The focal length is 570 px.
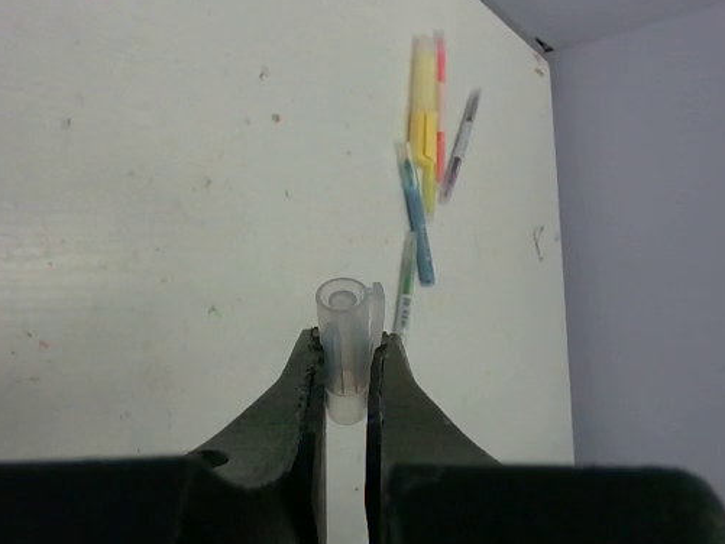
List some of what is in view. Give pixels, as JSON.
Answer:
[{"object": "pale clear cap", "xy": [345, 334]}]

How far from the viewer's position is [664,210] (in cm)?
72.9

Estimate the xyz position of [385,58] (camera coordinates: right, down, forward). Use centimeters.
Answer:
(1.9, -17.2, 44.8)

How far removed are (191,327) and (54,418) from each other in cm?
7.4

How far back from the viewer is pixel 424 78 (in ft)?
1.604

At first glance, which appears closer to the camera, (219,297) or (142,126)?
(142,126)

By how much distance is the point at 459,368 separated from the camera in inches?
20.16

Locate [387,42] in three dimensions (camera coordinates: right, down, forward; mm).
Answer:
(20, -186, 451)

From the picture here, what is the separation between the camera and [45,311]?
0.780 feet

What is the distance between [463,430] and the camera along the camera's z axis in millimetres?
503

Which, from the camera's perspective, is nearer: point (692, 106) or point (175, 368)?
point (175, 368)

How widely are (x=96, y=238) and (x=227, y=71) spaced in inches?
4.90

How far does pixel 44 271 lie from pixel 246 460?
0.203 m

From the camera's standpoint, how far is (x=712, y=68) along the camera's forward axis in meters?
0.695

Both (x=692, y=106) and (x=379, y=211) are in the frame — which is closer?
(x=379, y=211)

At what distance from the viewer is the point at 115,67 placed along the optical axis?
0.875 feet

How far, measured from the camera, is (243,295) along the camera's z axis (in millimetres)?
321

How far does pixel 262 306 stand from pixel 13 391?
133mm
